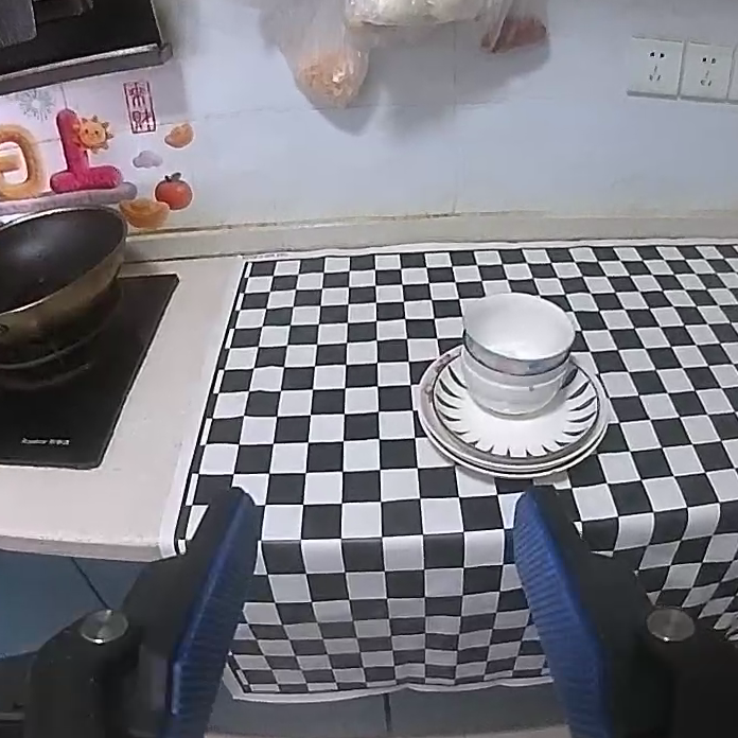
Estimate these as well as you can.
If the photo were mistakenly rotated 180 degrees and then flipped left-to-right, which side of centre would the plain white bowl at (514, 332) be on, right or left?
right
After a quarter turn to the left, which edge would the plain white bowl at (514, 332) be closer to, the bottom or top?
top
